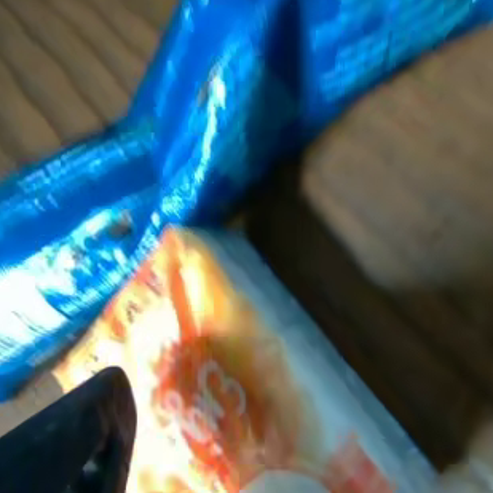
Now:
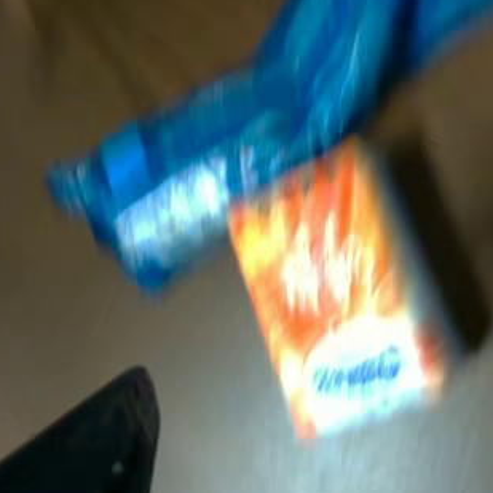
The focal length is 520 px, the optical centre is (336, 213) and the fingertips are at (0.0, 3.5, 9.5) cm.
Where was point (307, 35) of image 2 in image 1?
[165, 97]
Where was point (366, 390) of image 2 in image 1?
out of view
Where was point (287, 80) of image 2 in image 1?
[145, 156]
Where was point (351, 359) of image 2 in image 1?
out of view
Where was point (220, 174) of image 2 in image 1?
[45, 291]
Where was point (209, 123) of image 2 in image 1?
[39, 214]
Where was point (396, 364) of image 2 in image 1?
out of view
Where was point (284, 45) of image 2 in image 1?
[153, 107]
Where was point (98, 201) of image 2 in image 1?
out of view
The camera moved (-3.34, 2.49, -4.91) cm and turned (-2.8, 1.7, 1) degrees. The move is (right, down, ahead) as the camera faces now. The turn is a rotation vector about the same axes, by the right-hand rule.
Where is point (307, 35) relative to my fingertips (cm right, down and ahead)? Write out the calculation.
Match in image 1: (165, 97)
Lens distortion: small
Without the rotation = (165, 97) rotated by (2.8, -1.7, -1) degrees = (143, 72)
Shift in x = 143 - 307 = -164 px
Pixels from centre = 143 - 336 = -193 px
Depth = (focal length * move right - pixels from centre * move ahead) / shift = (520 * (-3.34) - (-193) * (-4.91)) / (-164) = (-1736.8 - 947.63) / (-164) = -2684.43 / (-164) = 16.4 cm
Right of the camera = (x - centre x) * depth / focal length = (307 - 336) * 16.4 / 520 = -0.9 cm
Down from the camera = (y - centre y) * depth / focal length = (35 - 213) * 16.4 / 520 = -5.6 cm
Offset = (right, down, depth) - fingertips = (-0.9, -5.6, 16.4) - (0.0, 3.5, 9.5) = (-0.9, -9.1, 6.9) cm
Between the fingers? no
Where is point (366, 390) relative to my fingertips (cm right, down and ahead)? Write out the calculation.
Match in image 1: out of view, so can't triangulate
Estimated depth ~ 13.8 cm
Right of the camera = (x - centre x) * depth / focal length = (366 - 336) * 13.8 / 520 = 0.8 cm
Down from the camera = (y - centre y) * depth / focal length = (390 - 213) * 13.8 / 520 = 4.7 cm
Offset = (right, down, depth) - fingertips = (0.8, 4.7, 13.8) - (0.0, 3.5, 9.5) = (0.8, 1.2, 4.3) cm
Between the fingers? no
